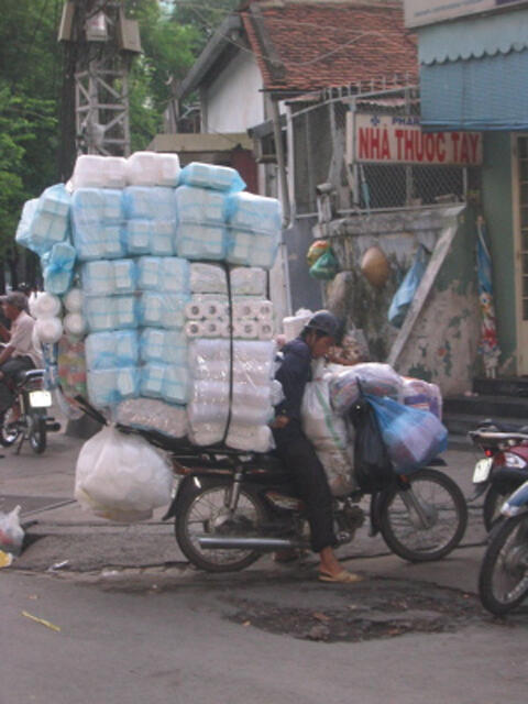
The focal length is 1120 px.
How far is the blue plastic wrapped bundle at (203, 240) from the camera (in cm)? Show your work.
Endpoints: (175, 242), (225, 242)
Real size: about 30.7 cm
Size in the image = 225 - 175 = 50 px
Distance = focal length * real size / size in the image = 1120 * 30.7 / 50 = 687.7 cm
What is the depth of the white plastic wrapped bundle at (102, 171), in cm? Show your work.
Endpoints: (73, 171), (127, 171)
Real size: about 33.2 cm
Size in the image = 127 - 73 = 54 px
Distance = focal length * real size / size in the image = 1120 * 33.2 / 54 = 688.6 cm
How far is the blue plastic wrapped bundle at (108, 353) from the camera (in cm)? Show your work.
Endpoints: (84, 349), (139, 349)
Real size: about 32.7 cm
Size in the image = 139 - 84 = 55 px
Distance = focal length * real size / size in the image = 1120 * 32.7 / 55 = 665.9 cm
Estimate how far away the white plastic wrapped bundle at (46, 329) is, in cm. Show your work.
Endpoints: (33, 331), (63, 331)
Real size: about 17.8 cm
Size in the image = 63 - 33 = 30 px
Distance = focal length * real size / size in the image = 1120 * 17.8 / 30 = 664.5 cm
